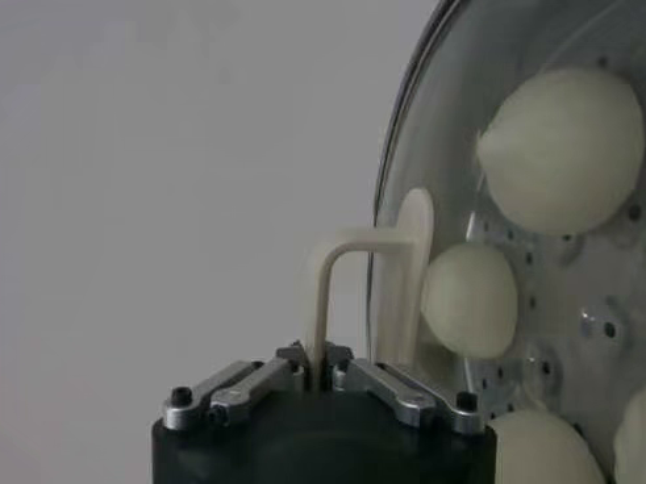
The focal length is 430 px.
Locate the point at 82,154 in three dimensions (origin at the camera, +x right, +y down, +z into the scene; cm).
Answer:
(-25.6, -9.3, 44.1)

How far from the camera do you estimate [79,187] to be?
0.449 meters

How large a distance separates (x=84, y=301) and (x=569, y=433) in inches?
18.80

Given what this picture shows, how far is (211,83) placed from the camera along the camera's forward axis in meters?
0.447

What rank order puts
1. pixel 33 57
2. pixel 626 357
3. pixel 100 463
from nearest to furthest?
pixel 626 357 → pixel 33 57 → pixel 100 463

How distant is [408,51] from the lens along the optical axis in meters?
0.475

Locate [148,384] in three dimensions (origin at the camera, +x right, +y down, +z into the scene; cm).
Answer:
(-21.8, 17.7, 52.3)

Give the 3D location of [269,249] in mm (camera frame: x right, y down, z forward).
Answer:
(-64, 8, 504)

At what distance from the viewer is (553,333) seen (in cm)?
24.1

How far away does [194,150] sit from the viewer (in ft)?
1.507

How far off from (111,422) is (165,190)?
307 mm

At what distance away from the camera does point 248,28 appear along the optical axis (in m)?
0.442

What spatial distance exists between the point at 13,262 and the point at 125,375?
184mm

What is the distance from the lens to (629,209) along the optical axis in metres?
0.196

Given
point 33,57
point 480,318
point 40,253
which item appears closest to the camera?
point 480,318

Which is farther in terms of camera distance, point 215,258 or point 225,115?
point 215,258

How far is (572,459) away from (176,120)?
0.429 m

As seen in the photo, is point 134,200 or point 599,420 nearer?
point 599,420

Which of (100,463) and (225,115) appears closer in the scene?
(225,115)

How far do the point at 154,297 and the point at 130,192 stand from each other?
126 millimetres

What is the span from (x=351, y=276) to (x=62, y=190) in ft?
1.119

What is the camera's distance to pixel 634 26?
7.49 inches

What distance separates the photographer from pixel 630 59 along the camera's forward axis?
19.3 cm
